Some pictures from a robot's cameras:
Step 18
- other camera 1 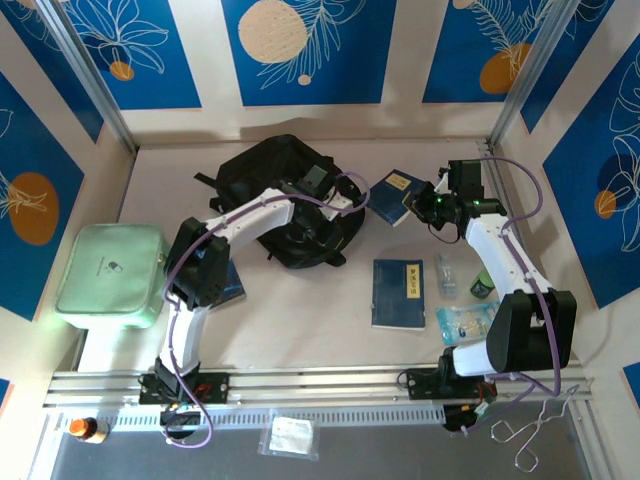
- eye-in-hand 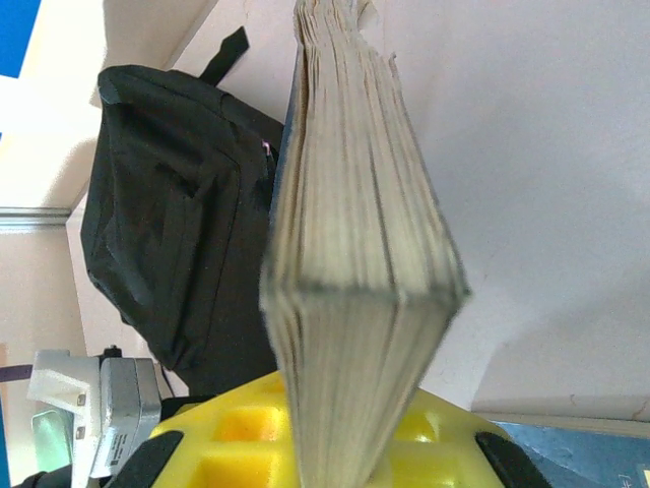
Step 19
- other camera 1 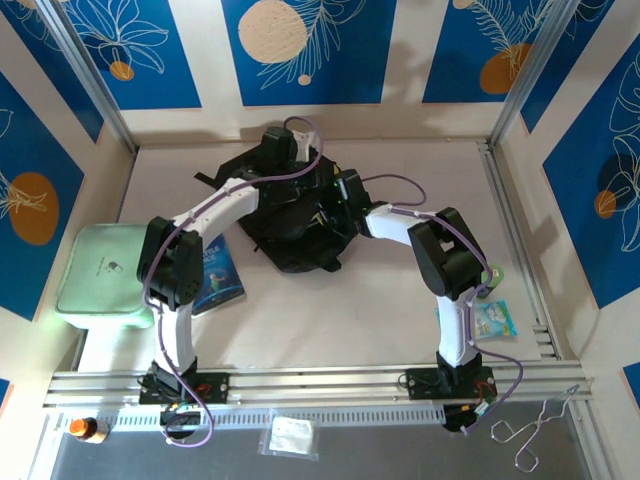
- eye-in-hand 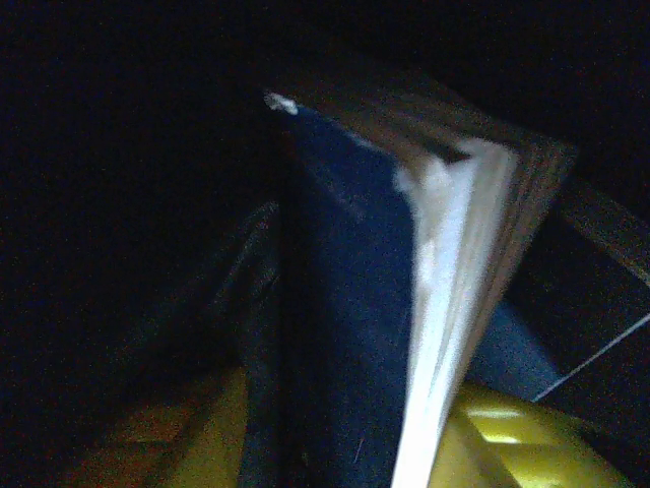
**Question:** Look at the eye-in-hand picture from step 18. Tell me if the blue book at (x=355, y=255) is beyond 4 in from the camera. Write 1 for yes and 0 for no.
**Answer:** 0

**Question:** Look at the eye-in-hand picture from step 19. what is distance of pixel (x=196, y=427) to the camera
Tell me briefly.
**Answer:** Pixel (x=196, y=427) sits about 2.6 in away.

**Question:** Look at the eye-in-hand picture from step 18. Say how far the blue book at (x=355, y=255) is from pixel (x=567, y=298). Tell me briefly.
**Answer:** Around 8.1 in.

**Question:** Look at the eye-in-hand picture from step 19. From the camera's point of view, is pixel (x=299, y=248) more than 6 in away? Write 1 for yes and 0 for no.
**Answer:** 0

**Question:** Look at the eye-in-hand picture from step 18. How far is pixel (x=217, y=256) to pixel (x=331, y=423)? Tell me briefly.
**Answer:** That's roughly 12.6 in.

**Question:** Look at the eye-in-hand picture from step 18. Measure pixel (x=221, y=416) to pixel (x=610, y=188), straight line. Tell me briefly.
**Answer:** They're about 8.3 in apart.

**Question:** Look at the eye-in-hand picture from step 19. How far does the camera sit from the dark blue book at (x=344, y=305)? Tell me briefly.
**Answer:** About 3.9 in.

